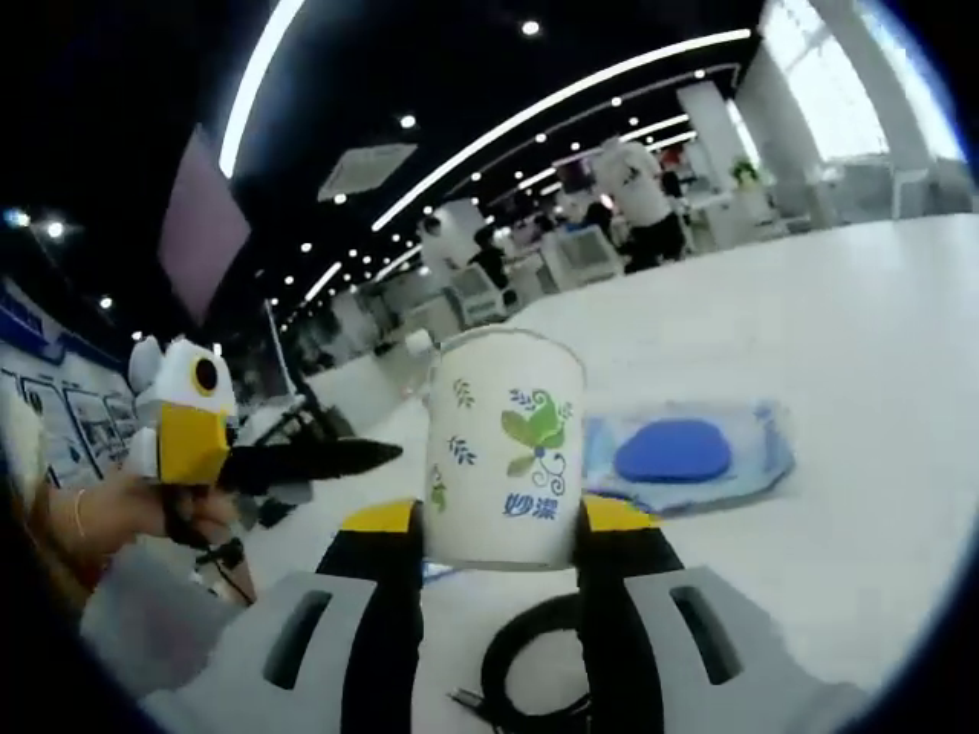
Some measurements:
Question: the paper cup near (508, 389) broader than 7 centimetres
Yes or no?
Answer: No

